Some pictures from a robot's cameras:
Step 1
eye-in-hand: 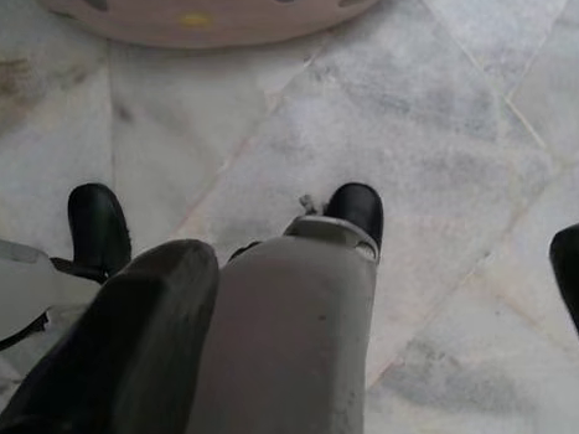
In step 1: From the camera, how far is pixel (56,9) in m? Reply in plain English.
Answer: Along the camera's viewing axis, pixel (56,9) is 0.544 meters out.
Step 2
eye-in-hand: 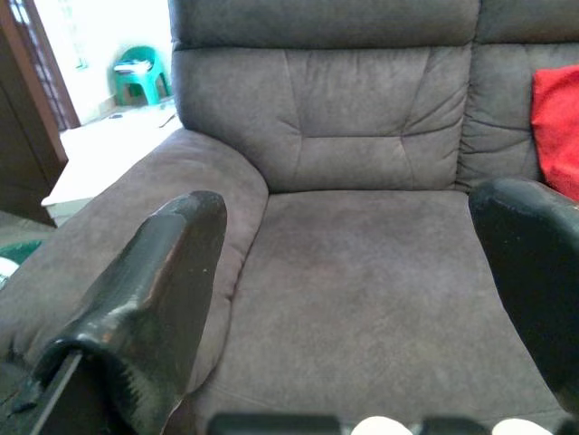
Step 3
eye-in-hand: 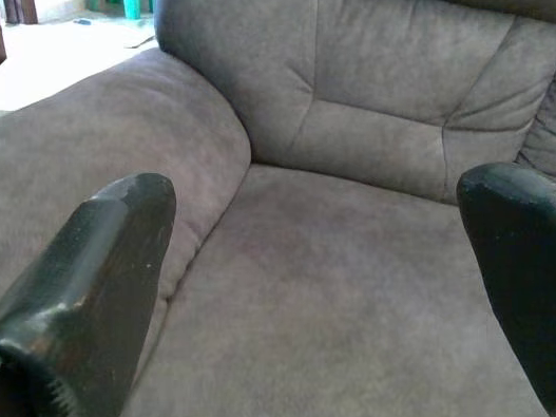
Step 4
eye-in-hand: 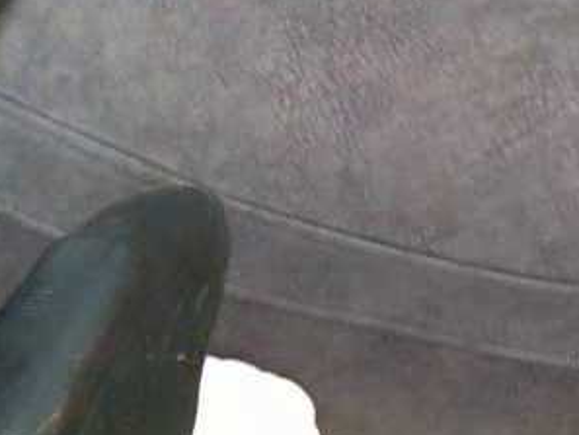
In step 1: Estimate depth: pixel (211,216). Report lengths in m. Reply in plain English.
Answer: Measured from the camera, pixel (211,216) is 0.634 meters away.
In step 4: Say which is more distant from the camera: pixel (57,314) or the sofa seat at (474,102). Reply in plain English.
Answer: Between the sofa seat at (474,102) and pixel (57,314), the one that lies farther from the camera is the sofa seat at (474,102).
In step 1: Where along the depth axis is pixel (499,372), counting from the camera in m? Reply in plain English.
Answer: Pixel (499,372) lies at roughly 0.610 meters from the camera.
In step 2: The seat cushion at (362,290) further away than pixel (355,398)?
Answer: Yes
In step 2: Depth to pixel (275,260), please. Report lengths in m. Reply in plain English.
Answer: The z-distance from the camera to pixel (275,260) is 0.630 meters.
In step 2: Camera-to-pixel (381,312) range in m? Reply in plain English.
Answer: The distance between the lens and pixel (381,312) is 0.525 meters.
